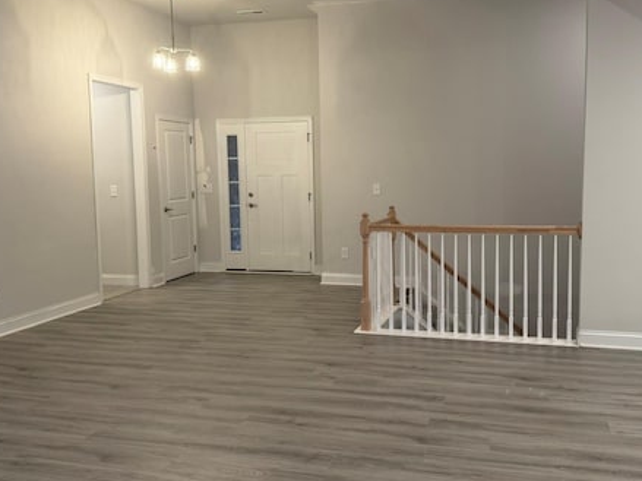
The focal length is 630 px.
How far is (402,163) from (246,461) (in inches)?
180

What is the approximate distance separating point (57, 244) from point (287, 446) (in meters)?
3.81

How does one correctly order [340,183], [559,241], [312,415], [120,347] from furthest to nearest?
[340,183], [559,241], [120,347], [312,415]

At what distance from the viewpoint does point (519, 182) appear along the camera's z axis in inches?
259

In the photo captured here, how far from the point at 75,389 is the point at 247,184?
4480mm

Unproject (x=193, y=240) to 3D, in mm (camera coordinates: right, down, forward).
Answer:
(-1667, -4, 8361)

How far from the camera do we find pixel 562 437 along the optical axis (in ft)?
10.3

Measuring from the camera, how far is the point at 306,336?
203 inches

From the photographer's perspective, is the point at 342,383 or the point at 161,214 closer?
the point at 342,383

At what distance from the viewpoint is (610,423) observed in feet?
10.8

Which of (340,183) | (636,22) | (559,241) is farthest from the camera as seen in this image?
(340,183)

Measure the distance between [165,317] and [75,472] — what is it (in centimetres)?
301

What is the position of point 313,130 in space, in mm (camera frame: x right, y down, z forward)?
(-87, -1375, 7833)

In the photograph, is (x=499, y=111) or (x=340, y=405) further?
(x=499, y=111)

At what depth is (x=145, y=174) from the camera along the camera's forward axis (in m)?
7.28

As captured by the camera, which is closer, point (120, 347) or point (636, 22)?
point (636, 22)

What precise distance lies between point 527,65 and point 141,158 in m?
4.37

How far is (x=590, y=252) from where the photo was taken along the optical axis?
4.56m

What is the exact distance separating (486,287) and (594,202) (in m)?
2.41

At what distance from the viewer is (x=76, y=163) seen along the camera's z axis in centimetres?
621

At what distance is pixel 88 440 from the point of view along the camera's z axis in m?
3.33

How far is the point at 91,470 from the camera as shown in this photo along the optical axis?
9.86 feet

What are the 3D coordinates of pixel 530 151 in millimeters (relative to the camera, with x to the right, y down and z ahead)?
(2218, -946, 6521)
